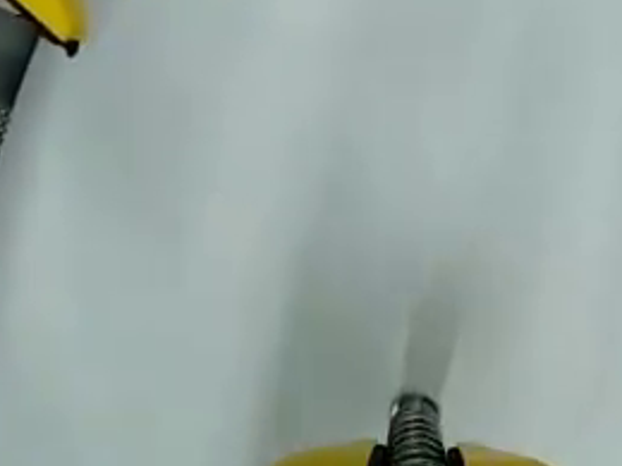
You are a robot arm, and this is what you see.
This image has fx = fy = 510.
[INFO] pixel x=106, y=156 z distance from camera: 197 millimetres
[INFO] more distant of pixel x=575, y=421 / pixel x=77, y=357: pixel x=77, y=357
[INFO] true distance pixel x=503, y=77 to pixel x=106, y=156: 159 millimetres
